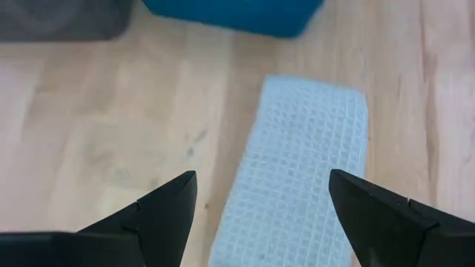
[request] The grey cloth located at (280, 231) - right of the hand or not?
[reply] Yep.
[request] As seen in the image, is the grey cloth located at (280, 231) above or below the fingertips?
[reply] Below.
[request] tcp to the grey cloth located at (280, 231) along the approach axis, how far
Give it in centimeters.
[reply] 5.4 centimeters.
